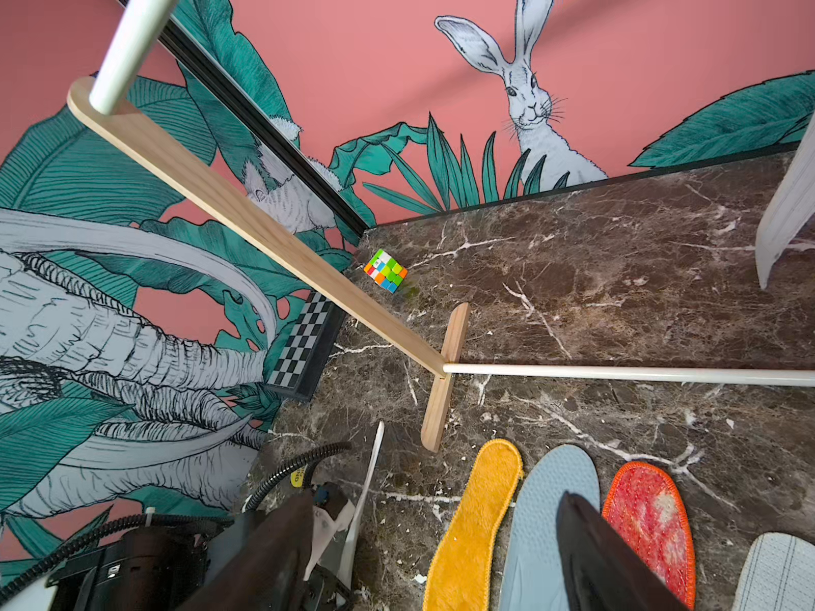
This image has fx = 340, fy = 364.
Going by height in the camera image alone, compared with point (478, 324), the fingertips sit lower.
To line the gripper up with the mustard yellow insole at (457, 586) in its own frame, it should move 0.028 meters right and 0.336 meters down.
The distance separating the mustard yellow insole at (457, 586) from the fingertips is 0.370 meters.
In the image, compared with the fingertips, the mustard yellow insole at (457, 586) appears lower.
